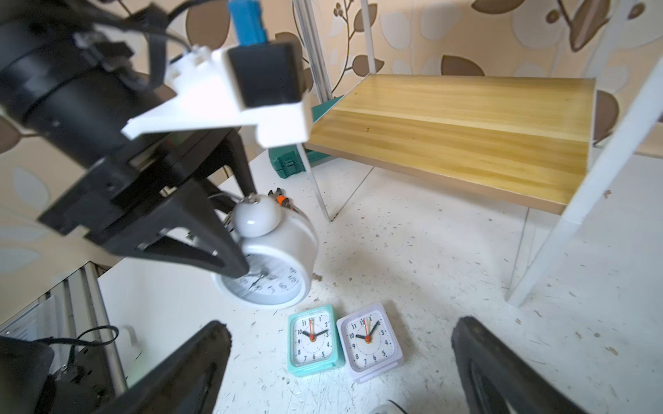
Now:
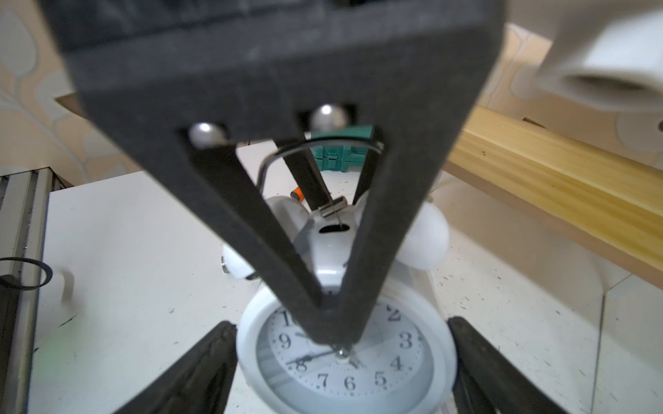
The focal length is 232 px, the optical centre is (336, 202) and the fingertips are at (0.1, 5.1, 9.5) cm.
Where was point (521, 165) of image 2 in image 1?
[395, 128]
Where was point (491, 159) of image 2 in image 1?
[373, 132]
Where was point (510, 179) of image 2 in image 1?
[381, 147]
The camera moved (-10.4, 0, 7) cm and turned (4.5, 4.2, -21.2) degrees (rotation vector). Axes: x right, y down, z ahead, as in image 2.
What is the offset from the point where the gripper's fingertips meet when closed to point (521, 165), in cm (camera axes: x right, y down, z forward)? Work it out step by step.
Same point in image 1: (395, 128)
Lens distortion: small
With the camera's turn undone = (395, 128) rotated by (-4.5, -4.2, 21.2) degrees = (395, 171)
Disparity in x = 395 - 521 = -126 px
Pixels from centre = 395 - 336 = 59 px
Depth = (focal length * move right - pixels from centre * move ahead) / disparity = (232 * (-10.4) - 59 * 7) / (-126) = (-2412.8 - 413) / (-126) = -2825.8 / (-126) = 22.4 cm
Right of the camera ~ 17.8 cm
Down from the camera ~ -3.4 cm
Offset = (right, down, depth) - fingertips = (17.8, -3.4, 22.4) - (0.1, 5.1, 9.5) = (17.7, -8.5, 12.9) cm
Between the fingers? no
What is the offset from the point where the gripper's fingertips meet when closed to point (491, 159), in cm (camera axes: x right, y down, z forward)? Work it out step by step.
Same point in image 1: (373, 132)
Lens distortion: small
With the camera's turn undone = (373, 132) rotated by (-4.5, -4.2, 21.2) degrees = (374, 166)
Disparity in x = 374 - 491 = -117 px
Pixels from centre = 374 - 336 = 38 px
Depth = (focal length * move right - pixels from centre * move ahead) / disparity = (232 * (-10.4) - 38 * 7) / (-117) = (-2412.8 - 266) / (-117) = -2678.8 / (-117) = 22.9 cm
Right of the camera ~ 15.2 cm
Down from the camera ~ -4.0 cm
Offset = (right, down, depth) - fingertips = (15.2, -4.0, 22.9) - (0.1, 5.1, 9.5) = (15.1, -9.1, 13.4) cm
Between the fingers? no
